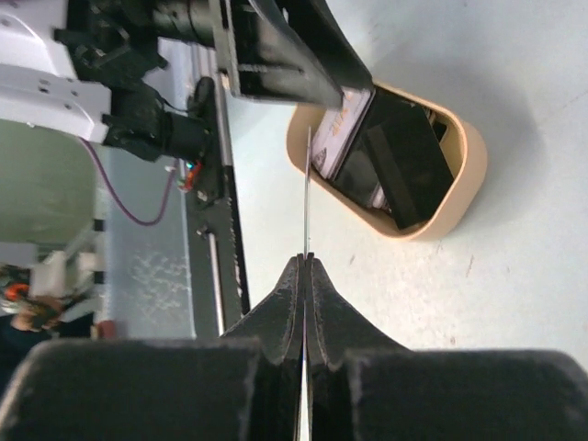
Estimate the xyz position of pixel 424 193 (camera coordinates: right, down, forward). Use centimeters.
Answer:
(10.0, -2.1, 29.9)

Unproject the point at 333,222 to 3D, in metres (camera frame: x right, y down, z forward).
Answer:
(0.040, 0.002, 0.392)

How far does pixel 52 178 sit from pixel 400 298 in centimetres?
197.6

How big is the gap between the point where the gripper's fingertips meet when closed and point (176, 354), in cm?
11.8

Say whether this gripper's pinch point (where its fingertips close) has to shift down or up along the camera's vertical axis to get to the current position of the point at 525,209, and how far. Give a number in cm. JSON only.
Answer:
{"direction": "up", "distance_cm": 2.5}

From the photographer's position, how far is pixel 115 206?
2.885 feet

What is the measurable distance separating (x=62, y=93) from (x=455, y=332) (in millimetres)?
468

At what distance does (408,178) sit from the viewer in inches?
12.00

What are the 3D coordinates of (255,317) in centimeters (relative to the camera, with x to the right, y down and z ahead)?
(-0.8, 2.2, 9.0)

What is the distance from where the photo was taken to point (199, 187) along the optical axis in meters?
0.590

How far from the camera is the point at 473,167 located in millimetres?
262

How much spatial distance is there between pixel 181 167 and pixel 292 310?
1.923 ft

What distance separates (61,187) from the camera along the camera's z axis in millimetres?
1916

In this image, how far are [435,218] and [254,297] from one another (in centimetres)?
27.7

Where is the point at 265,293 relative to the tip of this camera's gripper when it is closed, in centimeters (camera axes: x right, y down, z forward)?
(-3.8, 6.8, 31.6)

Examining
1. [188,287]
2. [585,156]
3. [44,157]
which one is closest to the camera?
[585,156]

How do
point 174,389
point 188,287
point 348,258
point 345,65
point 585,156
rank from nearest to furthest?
1. point 174,389
2. point 585,156
3. point 345,65
4. point 348,258
5. point 188,287

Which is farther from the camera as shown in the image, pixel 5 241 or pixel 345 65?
pixel 5 241

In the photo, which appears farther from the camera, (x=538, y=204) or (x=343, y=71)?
(x=343, y=71)

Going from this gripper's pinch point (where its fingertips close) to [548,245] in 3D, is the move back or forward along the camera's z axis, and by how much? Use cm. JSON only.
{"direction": "forward", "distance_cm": 9.9}

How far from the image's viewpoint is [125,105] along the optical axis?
488mm

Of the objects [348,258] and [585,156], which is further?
[348,258]

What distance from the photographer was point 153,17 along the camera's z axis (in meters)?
0.326

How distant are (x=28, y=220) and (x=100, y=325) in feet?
4.904

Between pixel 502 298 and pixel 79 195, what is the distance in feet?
6.872

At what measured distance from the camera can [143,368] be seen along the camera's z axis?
0.032 meters

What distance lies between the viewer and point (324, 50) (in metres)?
0.303
